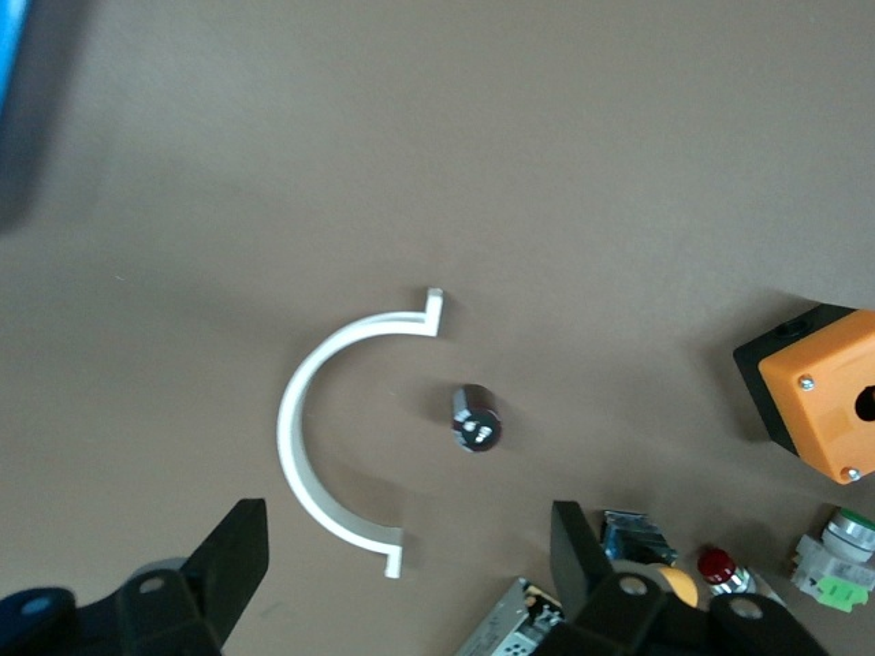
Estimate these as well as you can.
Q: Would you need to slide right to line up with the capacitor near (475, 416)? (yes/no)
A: Yes.
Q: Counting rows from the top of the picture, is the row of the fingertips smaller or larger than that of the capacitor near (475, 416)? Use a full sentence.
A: The row number is larger for the fingertips.
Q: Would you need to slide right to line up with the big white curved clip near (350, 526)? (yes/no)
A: No.
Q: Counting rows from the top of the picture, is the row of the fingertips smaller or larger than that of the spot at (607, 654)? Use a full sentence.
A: The row number is smaller for the fingertips.
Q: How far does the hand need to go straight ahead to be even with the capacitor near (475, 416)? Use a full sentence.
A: Looking down the gripper's axis, the fingertips are behind the capacitor near (475, 416) by 14.4 cm.
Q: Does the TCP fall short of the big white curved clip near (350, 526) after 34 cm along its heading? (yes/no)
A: No.
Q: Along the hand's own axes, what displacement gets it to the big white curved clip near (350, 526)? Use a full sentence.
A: Measured from the fingertips in the tool frame, the big white curved clip near (350, 526) lies 5.1 cm left, 8.4 cm down and 18.5 cm forward.
